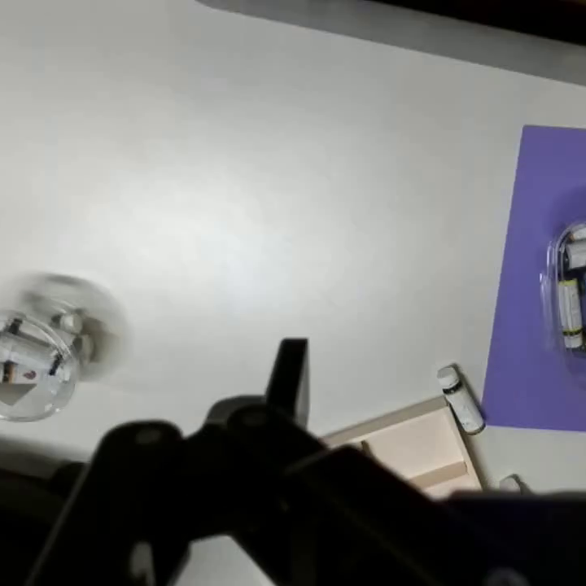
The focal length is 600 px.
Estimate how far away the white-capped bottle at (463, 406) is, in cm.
67.5
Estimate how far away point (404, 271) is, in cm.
62.2
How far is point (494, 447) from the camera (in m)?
0.68
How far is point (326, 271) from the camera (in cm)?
62.2
